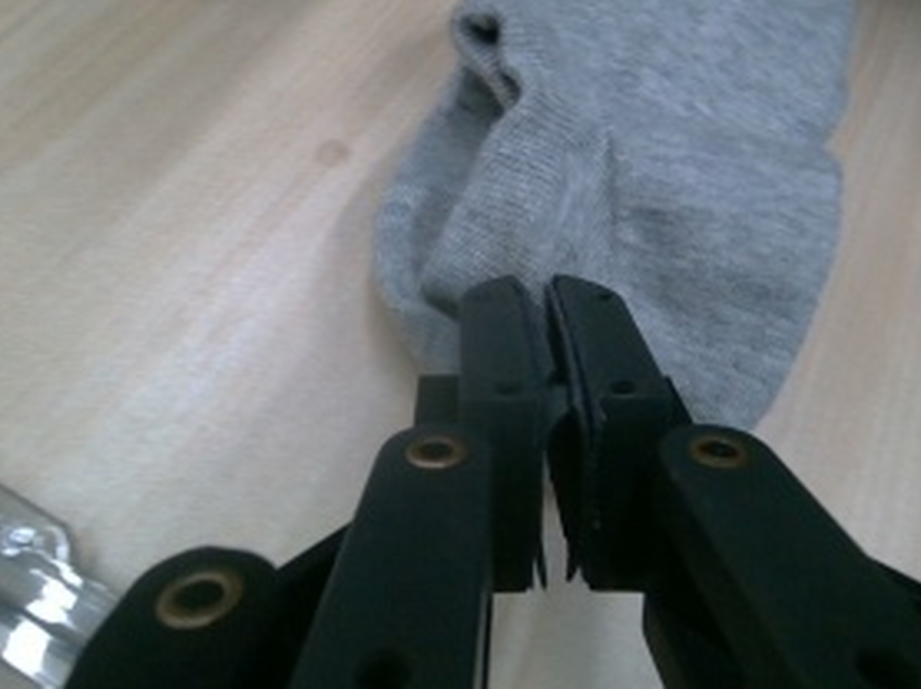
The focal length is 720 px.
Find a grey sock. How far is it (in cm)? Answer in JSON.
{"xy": [621, 167], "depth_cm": 12.5}
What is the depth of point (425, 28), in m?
0.152
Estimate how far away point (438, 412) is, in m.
0.080
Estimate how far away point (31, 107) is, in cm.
12.0
